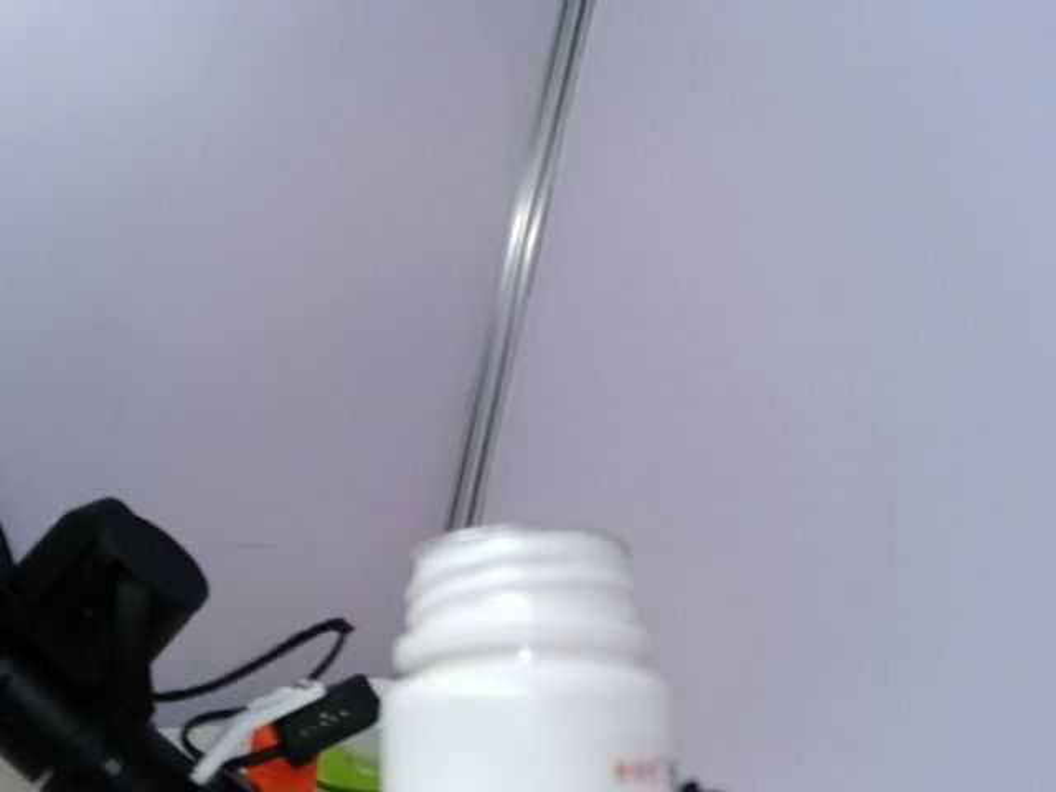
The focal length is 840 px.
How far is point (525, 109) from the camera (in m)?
0.995
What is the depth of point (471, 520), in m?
1.005
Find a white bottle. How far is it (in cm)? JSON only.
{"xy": [530, 692], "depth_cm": 7.8}
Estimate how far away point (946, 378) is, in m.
0.606
